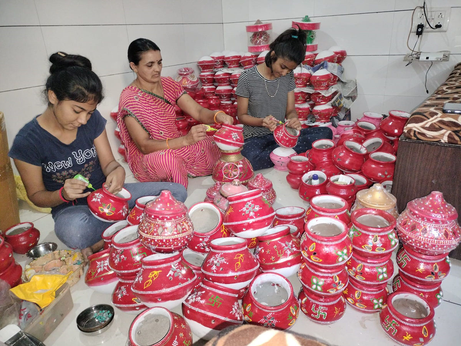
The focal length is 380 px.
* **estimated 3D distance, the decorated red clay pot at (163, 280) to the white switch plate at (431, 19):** 223.0 cm.
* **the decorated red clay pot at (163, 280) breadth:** 16.3 cm.
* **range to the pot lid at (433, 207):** 103.0 cm.
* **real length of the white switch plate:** 21.8 cm.
